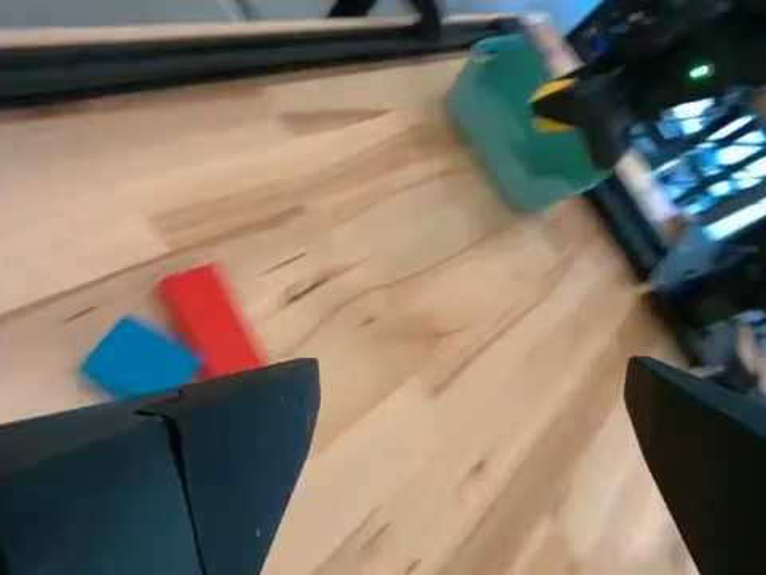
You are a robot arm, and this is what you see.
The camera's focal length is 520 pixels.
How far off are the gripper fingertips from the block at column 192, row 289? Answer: About 7.7 inches.
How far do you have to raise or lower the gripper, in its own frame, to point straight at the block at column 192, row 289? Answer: 1.2 inches down.
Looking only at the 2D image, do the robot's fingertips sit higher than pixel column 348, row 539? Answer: Yes.
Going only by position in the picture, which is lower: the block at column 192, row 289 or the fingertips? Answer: The fingertips.
